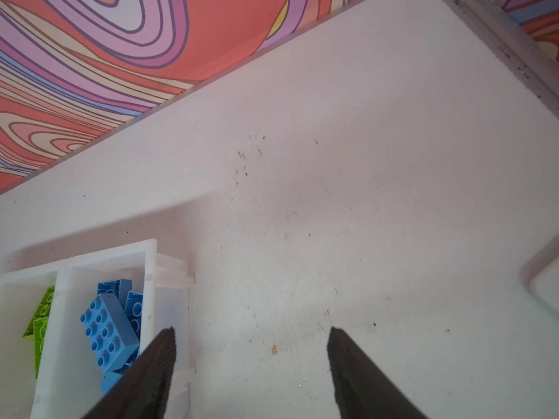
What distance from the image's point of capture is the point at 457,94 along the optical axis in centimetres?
28.6

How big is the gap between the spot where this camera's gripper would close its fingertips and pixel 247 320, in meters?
0.17

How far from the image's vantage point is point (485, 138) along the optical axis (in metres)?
0.27

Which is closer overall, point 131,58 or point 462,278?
point 462,278

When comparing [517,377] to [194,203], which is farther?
[194,203]

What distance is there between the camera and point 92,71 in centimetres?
34.7

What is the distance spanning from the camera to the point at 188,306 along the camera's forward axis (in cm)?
27.1

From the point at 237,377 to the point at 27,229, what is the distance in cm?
47.2

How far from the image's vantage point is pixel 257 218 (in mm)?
289

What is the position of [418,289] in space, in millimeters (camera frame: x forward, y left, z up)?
(234, -124, -69)

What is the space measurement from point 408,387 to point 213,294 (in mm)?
199

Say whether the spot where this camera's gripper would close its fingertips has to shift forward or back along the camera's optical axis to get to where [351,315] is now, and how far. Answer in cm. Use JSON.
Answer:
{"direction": "forward", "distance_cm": 14.3}

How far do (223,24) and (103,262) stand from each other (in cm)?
36.4

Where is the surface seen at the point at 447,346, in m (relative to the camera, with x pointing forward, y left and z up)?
(0.217, -0.137, -0.107)

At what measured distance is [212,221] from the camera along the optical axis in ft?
0.99

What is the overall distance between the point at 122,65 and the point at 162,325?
0.39 metres

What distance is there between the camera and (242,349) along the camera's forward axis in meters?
0.24

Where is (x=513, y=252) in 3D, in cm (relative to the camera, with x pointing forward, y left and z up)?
(22.9, -19.6, -3.4)

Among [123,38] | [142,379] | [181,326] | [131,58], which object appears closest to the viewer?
[142,379]

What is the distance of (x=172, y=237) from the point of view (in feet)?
1.01

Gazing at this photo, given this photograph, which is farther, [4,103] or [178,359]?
[4,103]

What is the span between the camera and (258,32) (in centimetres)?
38.5

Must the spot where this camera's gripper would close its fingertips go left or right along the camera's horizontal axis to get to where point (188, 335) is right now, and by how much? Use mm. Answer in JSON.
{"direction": "left", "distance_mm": 92}

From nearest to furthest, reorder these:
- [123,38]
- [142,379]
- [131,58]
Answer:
[142,379] → [123,38] → [131,58]

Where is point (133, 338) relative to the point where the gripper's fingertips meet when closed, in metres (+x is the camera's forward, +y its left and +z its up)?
(0.120, 0.129, -0.068)

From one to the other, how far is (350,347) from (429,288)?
0.612 feet

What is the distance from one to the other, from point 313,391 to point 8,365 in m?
0.36
